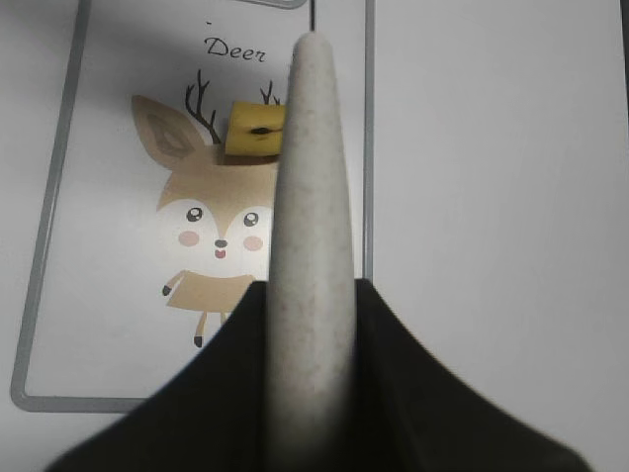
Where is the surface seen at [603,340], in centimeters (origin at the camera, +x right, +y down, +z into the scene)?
(22.2, 8.0, 37.9)

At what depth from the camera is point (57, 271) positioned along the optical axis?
1.006 ft

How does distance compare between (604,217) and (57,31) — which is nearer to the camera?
(57,31)

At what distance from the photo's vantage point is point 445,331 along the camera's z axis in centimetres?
35.5

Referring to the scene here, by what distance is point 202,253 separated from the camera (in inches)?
12.85

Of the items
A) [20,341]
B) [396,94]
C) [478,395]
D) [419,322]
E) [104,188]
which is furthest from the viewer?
[396,94]

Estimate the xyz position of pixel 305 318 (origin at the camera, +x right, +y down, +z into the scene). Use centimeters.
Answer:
(-0.2, 1.4, 8.6)

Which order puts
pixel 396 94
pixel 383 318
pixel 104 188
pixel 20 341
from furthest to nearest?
pixel 396 94 > pixel 104 188 > pixel 20 341 > pixel 383 318

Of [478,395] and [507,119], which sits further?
[507,119]

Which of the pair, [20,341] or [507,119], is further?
[507,119]

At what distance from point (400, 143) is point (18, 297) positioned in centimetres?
28.2

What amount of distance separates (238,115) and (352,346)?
256 mm

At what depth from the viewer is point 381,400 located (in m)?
0.076

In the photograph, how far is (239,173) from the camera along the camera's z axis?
0.343 meters

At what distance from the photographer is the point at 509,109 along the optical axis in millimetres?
401

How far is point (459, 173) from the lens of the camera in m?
0.382

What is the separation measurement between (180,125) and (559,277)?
0.309 metres

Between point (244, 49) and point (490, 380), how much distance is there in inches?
11.92

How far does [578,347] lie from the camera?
1.223ft

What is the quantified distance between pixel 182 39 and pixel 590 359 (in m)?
0.389

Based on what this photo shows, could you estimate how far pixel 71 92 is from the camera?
333 mm

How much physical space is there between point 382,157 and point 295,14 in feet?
0.437

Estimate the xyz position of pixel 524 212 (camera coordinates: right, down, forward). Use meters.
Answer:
(0.167, -0.019, 0.387)
